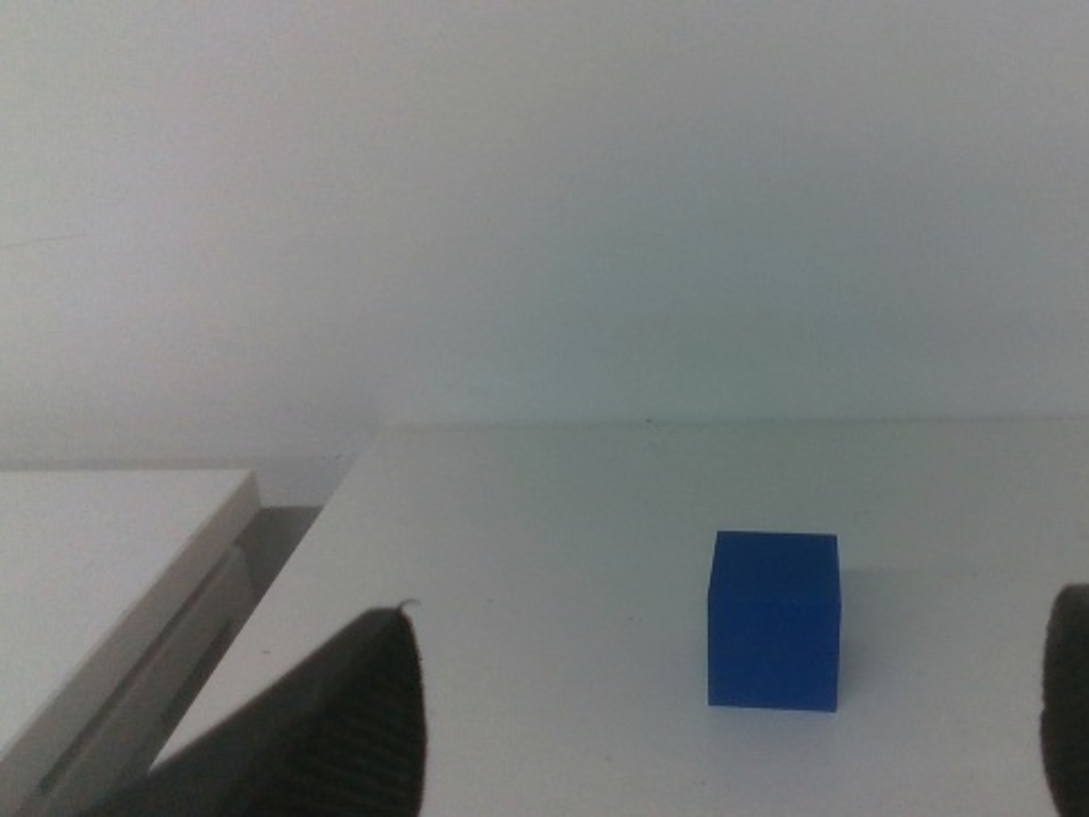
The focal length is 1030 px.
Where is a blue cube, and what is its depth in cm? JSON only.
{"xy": [777, 568], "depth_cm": 40.0}
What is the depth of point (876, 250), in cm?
60.1
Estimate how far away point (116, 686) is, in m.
0.457
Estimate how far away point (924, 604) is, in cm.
46.8
